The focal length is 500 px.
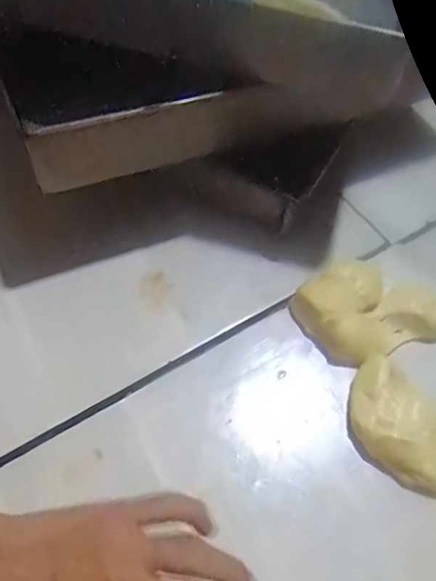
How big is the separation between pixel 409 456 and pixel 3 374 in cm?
42.7

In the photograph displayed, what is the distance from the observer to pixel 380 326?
40.0 cm

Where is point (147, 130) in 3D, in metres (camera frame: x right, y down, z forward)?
(-0.051, -0.119, 0.367)

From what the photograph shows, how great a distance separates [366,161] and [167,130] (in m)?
0.254

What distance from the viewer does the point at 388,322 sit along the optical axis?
0.402 meters

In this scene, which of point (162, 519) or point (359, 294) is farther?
point (359, 294)

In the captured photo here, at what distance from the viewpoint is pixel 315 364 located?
1.277 feet

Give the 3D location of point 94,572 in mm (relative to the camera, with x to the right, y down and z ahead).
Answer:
(-61, 141, 257)

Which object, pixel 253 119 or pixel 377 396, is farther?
pixel 253 119

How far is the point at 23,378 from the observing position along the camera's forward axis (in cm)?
56.8

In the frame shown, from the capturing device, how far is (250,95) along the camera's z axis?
395 mm

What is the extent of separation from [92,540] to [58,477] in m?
0.077

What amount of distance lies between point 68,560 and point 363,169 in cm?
45.3

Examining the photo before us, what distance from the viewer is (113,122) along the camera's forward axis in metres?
0.348

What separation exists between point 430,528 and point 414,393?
12.4 centimetres

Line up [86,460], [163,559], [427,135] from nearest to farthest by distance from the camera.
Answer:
1. [163,559]
2. [86,460]
3. [427,135]

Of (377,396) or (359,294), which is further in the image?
(359,294)

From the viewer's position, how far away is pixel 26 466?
0.337 meters

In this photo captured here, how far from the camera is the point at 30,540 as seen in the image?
265 millimetres

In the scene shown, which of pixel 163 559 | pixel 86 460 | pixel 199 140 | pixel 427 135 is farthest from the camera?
pixel 427 135

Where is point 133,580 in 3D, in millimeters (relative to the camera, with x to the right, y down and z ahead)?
(-42, 146, 258)

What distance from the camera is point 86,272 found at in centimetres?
53.5

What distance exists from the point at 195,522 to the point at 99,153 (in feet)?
0.843
